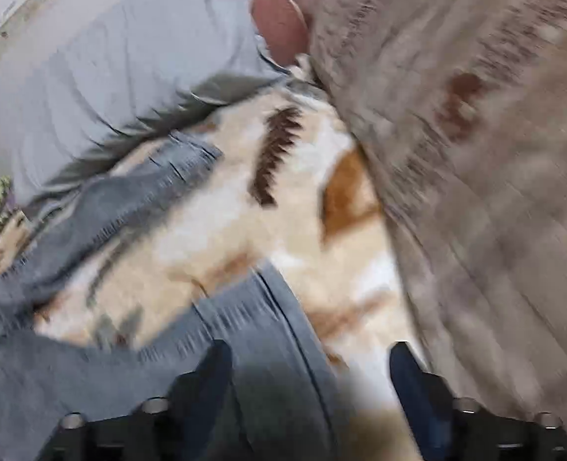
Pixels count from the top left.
Quick one: the surface at [465, 352] or the surface at [517, 300], which is farther out from the camera?
Answer: Comparing how far the surface at [517, 300] and the surface at [465, 352] are from the camera, the farther is the surface at [465, 352].
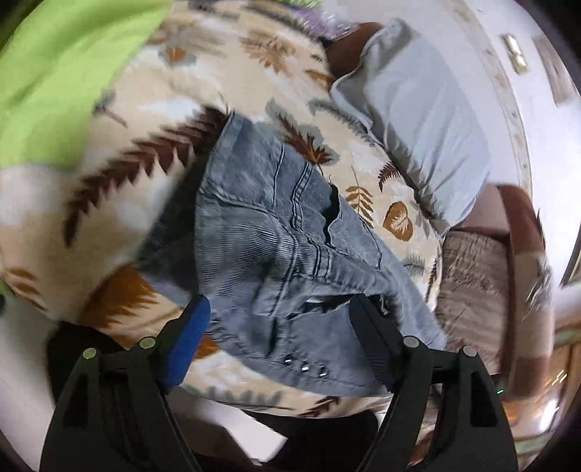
Quick one: the surface at [302, 115] or the surface at [227, 197], which is farther out from the camera?
Answer: Comparing how far the surface at [227, 197] and the surface at [302, 115] are from the camera, the farther is the surface at [302, 115].
